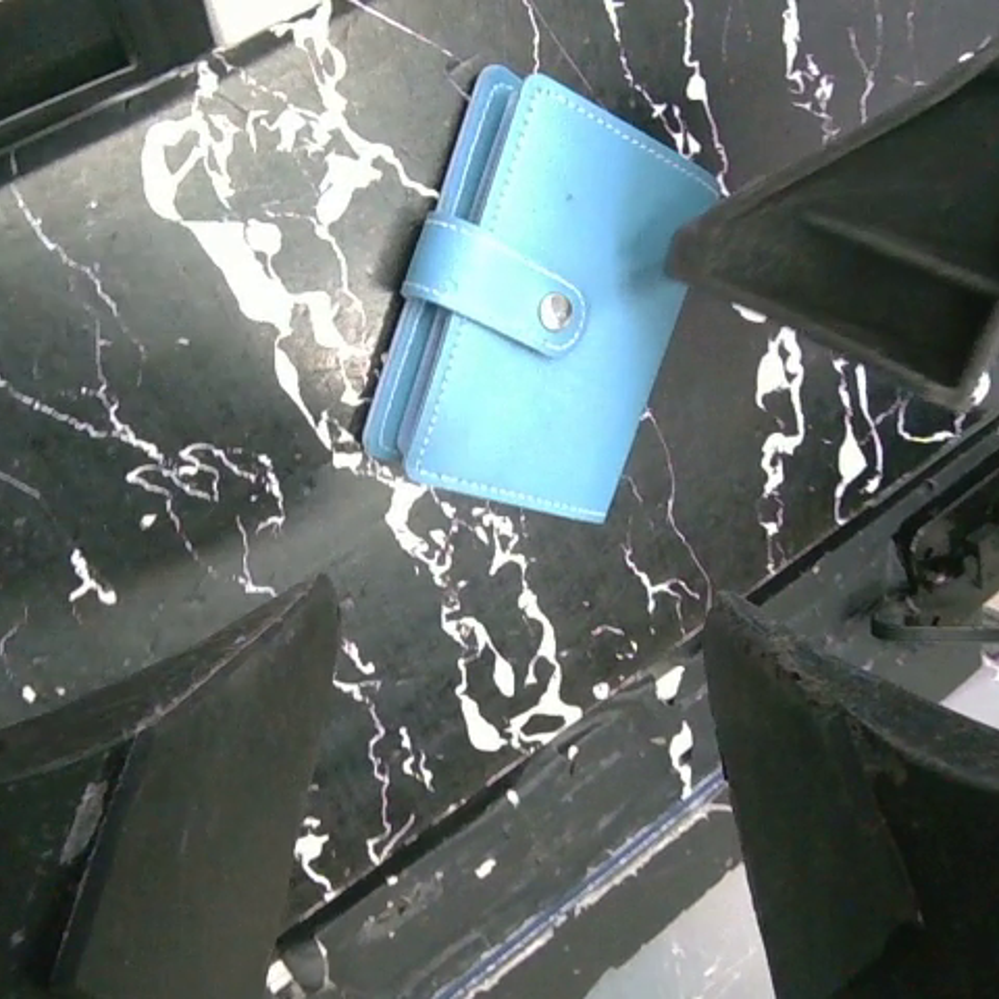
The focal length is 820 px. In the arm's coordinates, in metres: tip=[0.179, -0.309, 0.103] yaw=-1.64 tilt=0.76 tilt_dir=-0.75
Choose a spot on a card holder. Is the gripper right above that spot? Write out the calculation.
Card holder: at (544, 302)
Going straight down, the gripper lands at: (353, 489)
Offset right in the picture ≈ 0.045 m
Offset up in the picture ≈ 0.050 m
Picture right, in the arm's axes = (cos(yaw), sin(yaw)) = (cos(-1.64), sin(-1.64)) = (-0.069, -0.998)
Picture up, in the arm's axes = (-sin(yaw), cos(yaw)) = (0.998, -0.069)
Move = offset right · picture right + offset up · picture up = 0.045 · (-0.069, -0.998) + 0.050 · (0.998, -0.069) = (0.047, -0.048) m
Goal = tip + move = (0.179, -0.309) + (0.047, -0.048) = (0.226, -0.357) m
Length of the move = √(0.047² + (-0.048)²) = 0.067 m
Lined up (within 0.02 m)? 0.067 ≥ 0.02, so no
